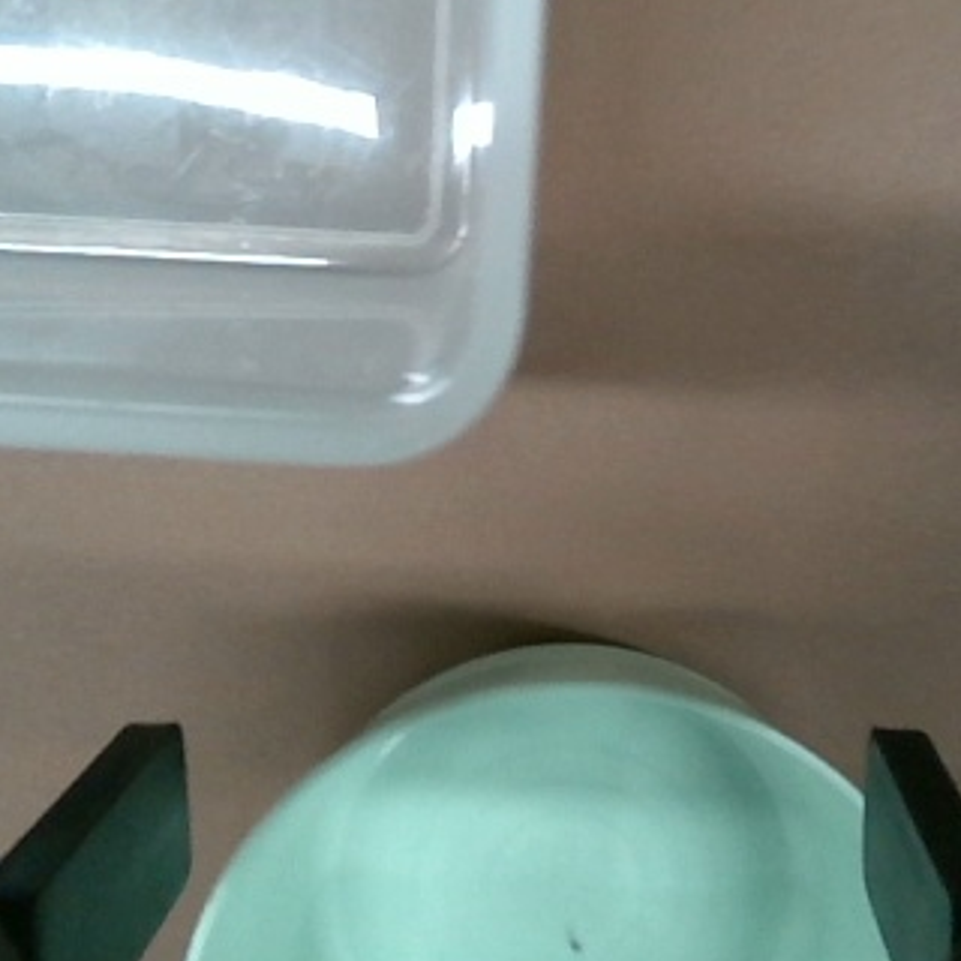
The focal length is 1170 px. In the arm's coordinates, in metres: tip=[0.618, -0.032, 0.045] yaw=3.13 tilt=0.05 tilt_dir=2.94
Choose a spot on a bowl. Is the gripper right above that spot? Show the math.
Bowl: pixel (530, 872)
Spot straight below the gripper: (527, 713)
Gap right in the image ≈ -0.001 m
Gap up in the image ≈ -0.037 m
Image right, in the arm's axes = (cos(yaw), sin(yaw)) = (cos(3.13), sin(3.13)) = (-1.000, 0.012)
Image up, in the arm's axes = (-sin(yaw), cos(yaw)) = (-0.012, -1.000)
Move = gap right × image right + gap up × image up = -0.001 × (-1.000, 0.012) + (-0.037) × (-0.012, -1.000) = (0.001, 0.037) m
Goal = tip + move = (0.618, -0.032) + (0.001, 0.037) = (0.619, 0.005) m
Length of the move = √(0.001² + 0.037²) = 0.037 m
Lined up (within 0.02 m)? 0.037 ≥ 0.02, so no
